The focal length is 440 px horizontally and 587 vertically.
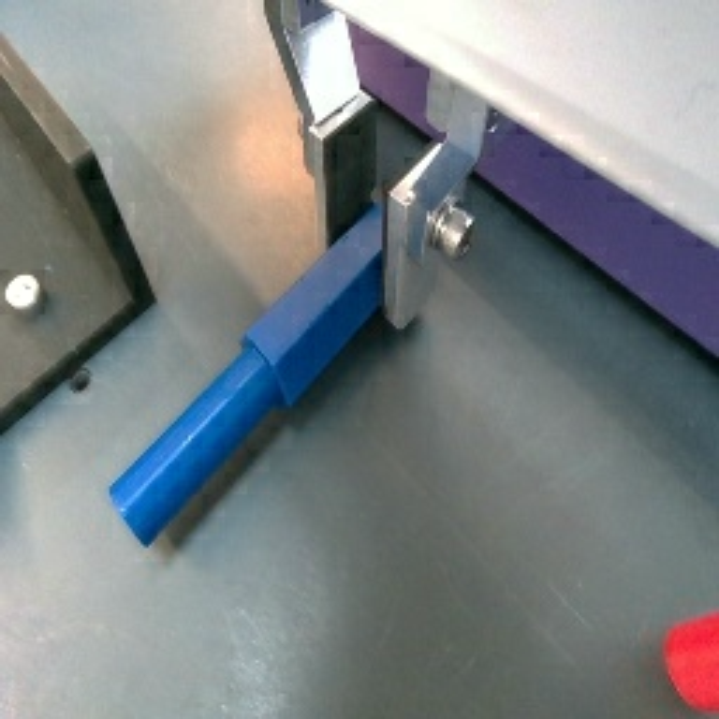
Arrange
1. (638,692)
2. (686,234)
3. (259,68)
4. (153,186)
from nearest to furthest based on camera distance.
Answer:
(638,692) → (686,234) → (153,186) → (259,68)

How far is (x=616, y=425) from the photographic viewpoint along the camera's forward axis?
0.452 feet

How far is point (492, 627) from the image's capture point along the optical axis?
0.113 metres

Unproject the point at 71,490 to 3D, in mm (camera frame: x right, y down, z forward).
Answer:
(-81, 29, 126)

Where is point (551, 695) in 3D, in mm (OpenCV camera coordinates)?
(49, 62, 107)

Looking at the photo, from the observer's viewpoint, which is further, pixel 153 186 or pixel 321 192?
pixel 153 186

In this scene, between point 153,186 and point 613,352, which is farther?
point 153,186

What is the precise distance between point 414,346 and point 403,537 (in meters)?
0.049

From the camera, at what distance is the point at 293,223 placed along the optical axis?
0.171 metres

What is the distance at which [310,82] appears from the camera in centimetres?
12.4

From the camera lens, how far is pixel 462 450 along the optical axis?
133 mm

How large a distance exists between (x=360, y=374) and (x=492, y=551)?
0.056m

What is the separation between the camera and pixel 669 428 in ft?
0.452

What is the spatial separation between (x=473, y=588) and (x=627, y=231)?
10.2 cm

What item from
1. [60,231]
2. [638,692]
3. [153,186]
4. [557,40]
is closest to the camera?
[557,40]

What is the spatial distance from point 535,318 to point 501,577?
2.76 inches

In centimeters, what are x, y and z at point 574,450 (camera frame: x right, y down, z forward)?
(6.8, 2.1, 13.4)

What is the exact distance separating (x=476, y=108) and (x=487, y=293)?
2.59 inches

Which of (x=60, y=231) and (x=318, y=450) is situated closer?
(x=318, y=450)

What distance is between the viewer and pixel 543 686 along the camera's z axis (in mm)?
108

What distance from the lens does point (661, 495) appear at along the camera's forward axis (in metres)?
0.129

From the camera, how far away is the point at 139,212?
173 millimetres

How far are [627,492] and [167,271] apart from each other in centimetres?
16.2
